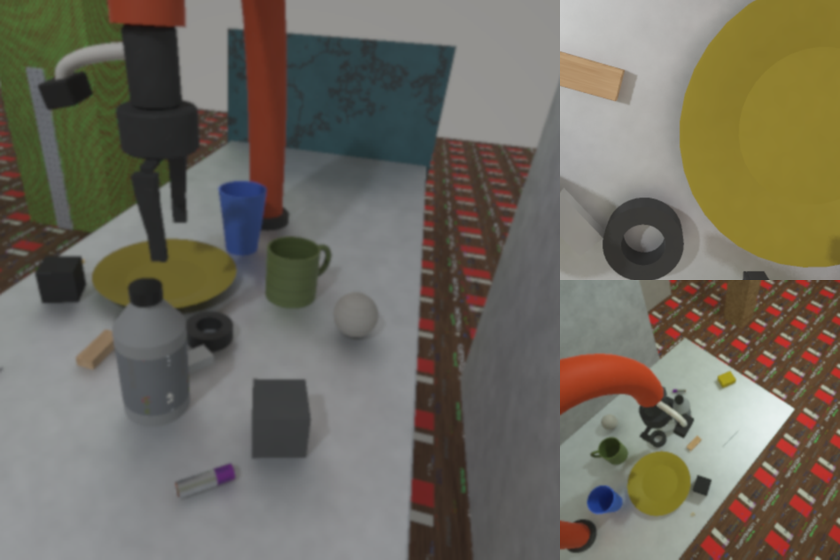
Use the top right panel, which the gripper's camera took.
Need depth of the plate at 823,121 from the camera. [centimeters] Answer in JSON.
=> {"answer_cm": 27.7}
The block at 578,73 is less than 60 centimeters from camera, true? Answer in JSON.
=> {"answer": true}
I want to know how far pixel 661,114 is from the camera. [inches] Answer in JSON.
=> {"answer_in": 10.5}
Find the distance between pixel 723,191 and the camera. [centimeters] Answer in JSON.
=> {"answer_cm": 27.1}
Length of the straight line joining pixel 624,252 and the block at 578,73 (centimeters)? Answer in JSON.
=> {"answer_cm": 13.2}
